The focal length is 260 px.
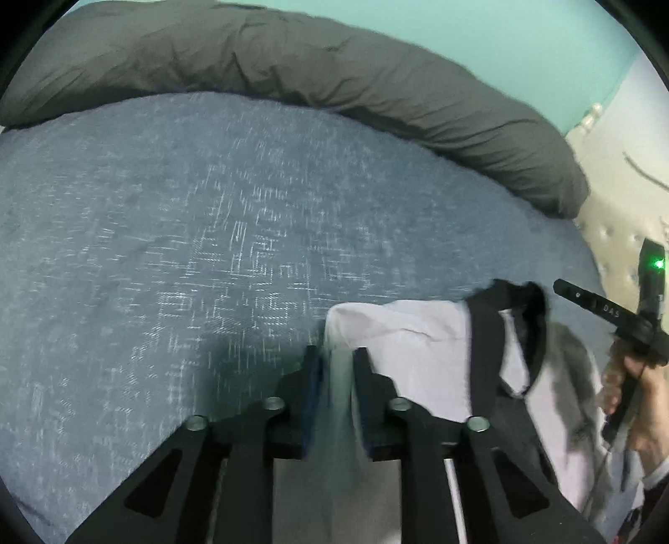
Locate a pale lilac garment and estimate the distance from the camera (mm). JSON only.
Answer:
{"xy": [410, 335], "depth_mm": 150}

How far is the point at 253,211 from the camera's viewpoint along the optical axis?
180 millimetres

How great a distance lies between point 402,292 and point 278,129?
0.23 meters

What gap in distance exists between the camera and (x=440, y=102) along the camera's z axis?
363 millimetres

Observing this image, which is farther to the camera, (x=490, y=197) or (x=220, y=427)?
(x=490, y=197)

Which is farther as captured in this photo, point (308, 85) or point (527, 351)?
point (308, 85)

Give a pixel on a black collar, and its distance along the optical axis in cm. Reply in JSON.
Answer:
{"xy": [485, 335], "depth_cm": 17.6}

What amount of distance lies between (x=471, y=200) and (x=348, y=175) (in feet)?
0.79

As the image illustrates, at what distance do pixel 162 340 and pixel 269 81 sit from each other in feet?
1.18

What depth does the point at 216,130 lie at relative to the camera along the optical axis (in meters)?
0.21

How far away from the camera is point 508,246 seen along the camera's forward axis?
0.33 meters

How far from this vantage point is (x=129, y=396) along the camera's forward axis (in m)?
0.09

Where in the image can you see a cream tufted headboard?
[619,234]

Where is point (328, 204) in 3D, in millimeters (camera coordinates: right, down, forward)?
(-5, -69, 215)

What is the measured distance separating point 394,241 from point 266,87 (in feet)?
0.97

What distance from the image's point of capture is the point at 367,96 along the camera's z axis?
1.094 ft

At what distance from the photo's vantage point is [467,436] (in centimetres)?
6.0

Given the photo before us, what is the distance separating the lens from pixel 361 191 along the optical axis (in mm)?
245

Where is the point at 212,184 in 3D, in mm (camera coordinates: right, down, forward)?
(-97, -80, 178)

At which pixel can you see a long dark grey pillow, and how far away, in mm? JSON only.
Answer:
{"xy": [335, 71], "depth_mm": 295}

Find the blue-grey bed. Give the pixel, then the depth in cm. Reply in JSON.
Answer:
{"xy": [209, 230], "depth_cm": 15.8}

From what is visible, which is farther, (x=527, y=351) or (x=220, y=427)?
(x=527, y=351)
